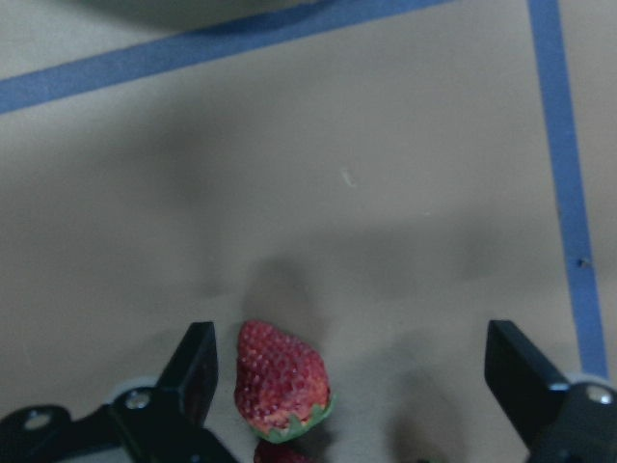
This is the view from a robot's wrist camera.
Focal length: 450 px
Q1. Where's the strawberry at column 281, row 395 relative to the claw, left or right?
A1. Left.

